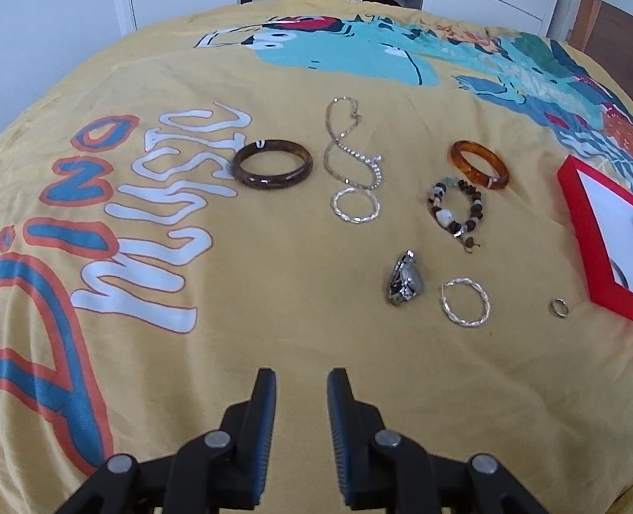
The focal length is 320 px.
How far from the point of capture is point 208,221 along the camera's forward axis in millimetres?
239

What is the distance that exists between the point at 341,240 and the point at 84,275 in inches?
7.83

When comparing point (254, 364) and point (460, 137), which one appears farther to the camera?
point (460, 137)

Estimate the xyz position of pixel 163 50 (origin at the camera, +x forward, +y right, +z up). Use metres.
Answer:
(0.538, -0.320, 0.461)

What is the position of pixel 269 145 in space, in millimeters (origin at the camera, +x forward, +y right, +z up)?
(309, -46, 113)

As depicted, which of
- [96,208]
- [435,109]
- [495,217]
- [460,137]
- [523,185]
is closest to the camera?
[96,208]

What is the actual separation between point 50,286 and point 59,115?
41.3cm

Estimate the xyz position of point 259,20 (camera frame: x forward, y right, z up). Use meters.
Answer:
(0.695, -0.142, 0.653)

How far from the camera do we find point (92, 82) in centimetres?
46.5

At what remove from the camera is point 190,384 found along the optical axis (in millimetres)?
162

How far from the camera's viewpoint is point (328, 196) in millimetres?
272

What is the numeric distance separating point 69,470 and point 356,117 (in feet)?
1.377

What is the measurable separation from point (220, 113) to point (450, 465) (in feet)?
1.269

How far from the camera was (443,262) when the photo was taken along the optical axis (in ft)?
0.783

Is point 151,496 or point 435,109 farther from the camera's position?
point 435,109

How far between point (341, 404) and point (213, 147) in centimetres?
28.7

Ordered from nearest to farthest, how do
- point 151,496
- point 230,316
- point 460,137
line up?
point 151,496 < point 230,316 < point 460,137

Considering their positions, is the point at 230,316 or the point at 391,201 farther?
the point at 391,201

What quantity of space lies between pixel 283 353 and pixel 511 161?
0.358 m

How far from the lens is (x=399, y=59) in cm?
52.1

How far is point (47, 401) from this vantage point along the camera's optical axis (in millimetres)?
138

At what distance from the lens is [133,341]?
17.2cm

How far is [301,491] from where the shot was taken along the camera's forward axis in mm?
132
